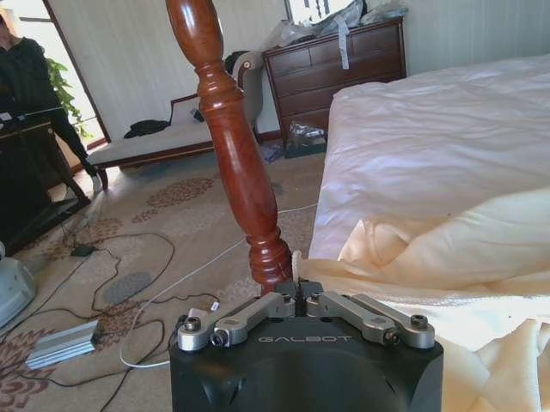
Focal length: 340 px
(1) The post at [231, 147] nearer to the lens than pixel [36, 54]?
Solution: Yes.
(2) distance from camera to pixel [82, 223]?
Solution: 9.0 ft.
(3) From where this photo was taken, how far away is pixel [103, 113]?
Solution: 12.9 ft.
